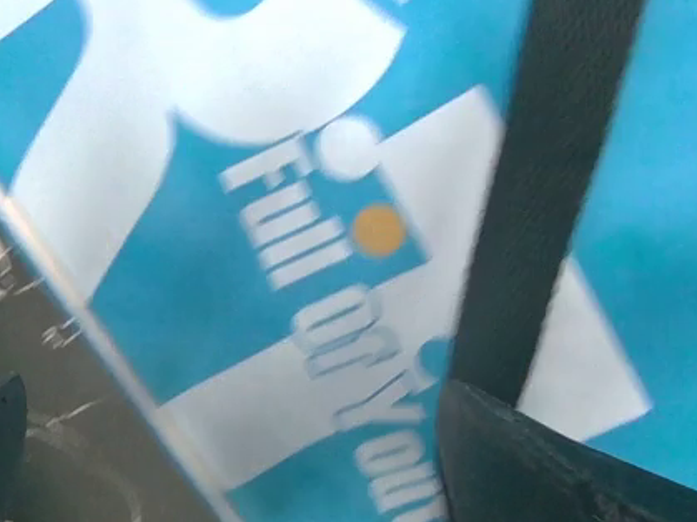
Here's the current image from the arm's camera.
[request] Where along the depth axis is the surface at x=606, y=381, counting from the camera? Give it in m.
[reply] Maybe 0.167 m.
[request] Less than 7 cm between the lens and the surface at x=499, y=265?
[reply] no
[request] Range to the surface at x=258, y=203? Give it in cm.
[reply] That's 15.8 cm.
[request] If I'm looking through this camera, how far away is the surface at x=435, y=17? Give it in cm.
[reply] I'd estimate 14.7 cm.
